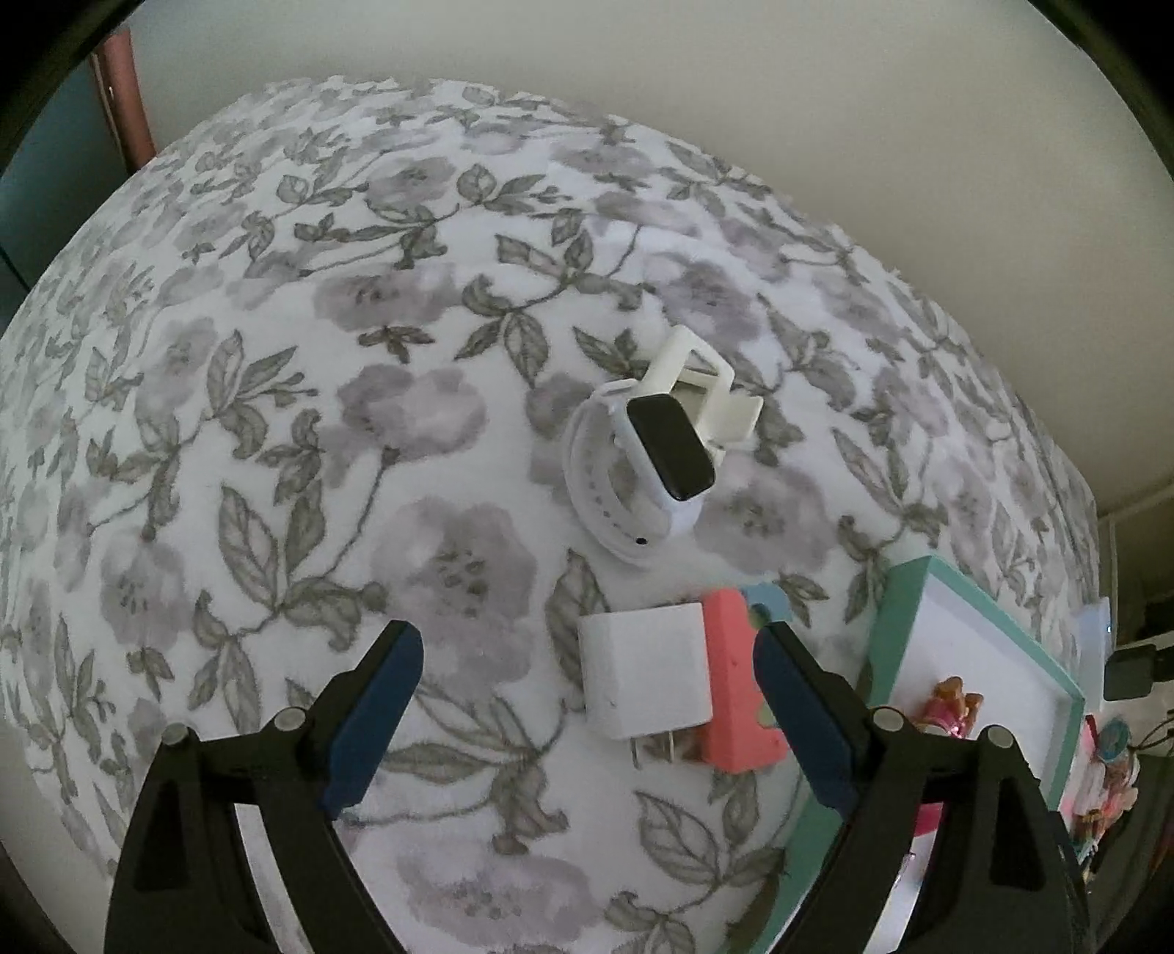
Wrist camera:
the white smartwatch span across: 5 centimeters.
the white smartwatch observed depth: 15 centimeters.
